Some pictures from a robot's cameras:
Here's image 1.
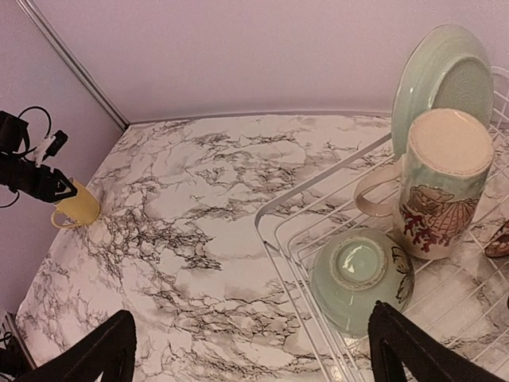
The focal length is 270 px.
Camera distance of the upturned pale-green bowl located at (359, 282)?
8.6 inches.
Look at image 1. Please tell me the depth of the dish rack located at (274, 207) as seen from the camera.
15.9 inches.
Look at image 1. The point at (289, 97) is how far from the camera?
20.3 inches.
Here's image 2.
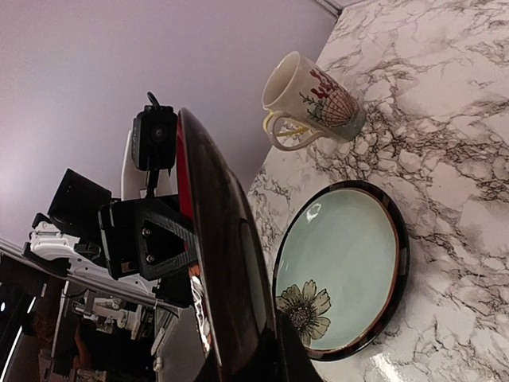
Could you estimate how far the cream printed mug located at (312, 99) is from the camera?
13.3 inches.
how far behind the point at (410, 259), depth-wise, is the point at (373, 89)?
5.6 inches.
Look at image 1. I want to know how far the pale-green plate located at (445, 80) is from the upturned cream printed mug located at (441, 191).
4.8 inches.
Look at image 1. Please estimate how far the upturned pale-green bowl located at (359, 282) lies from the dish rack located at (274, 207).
8.0 inches.
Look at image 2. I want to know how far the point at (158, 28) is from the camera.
21.5 inches.
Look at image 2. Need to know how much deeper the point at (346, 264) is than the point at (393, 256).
2.7 inches.
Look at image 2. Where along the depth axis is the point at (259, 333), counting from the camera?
2.9 inches.
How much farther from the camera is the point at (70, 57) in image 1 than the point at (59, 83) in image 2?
4.8 inches.
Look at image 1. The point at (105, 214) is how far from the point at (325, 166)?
19.3 inches.
